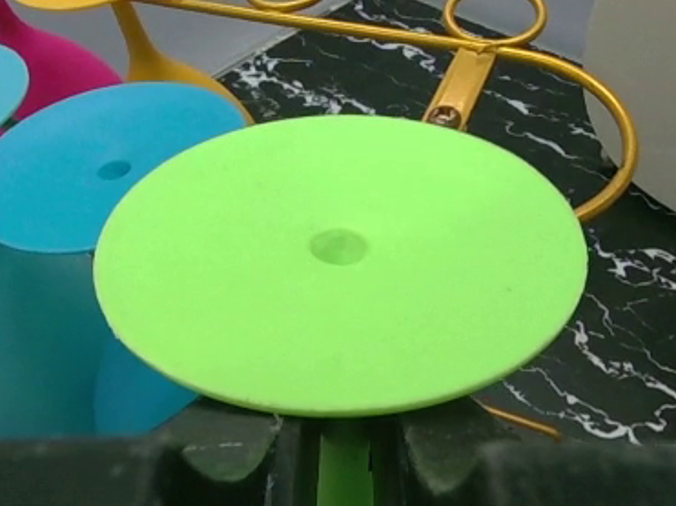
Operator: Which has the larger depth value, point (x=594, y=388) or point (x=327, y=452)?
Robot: Point (x=594, y=388)
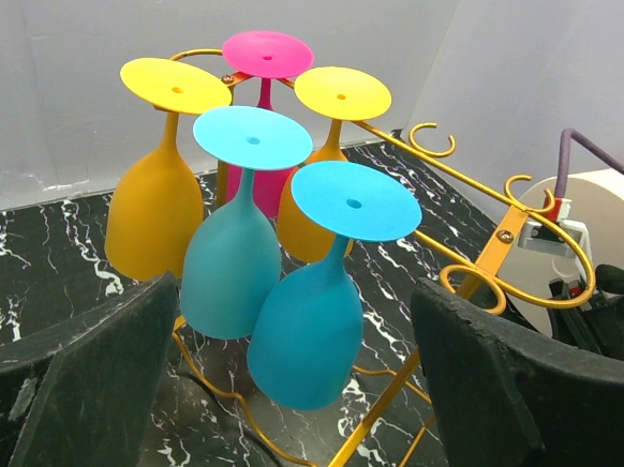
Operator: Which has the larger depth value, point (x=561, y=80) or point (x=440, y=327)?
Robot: Point (x=561, y=80)
